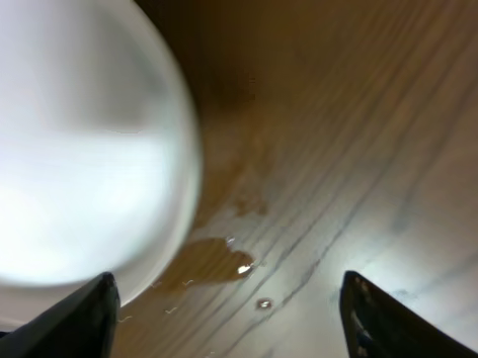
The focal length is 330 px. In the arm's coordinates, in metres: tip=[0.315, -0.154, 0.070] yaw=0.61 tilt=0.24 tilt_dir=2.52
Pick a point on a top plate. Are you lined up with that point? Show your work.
Top plate: pixel (35, 161)
Going straight down, the gripper lands at: (236, 213)
Gap right in the image ~ -0.111 m
Gap up in the image ~ 0.026 m
Image right, in the arm's axes = (cos(yaw), sin(yaw)) = (cos(0.61), sin(0.61)) = (0.820, 0.573)
Image up, in the arm's axes = (-sin(yaw), cos(yaw)) = (-0.573, 0.820)
Move = gap right * image right + gap up * image up = -0.111 * (0.820, 0.573) + 0.026 * (-0.573, 0.820) = (-0.106, -0.042) m
Target = tip + move = (0.315, -0.154) + (-0.106, -0.042) = (0.209, -0.196) m
Distance to move = sqrt((-0.106)**2 + (-0.042)**2) = 0.114 m
Lined up (within 0.02 m)? 0.114 >= 0.02, so no
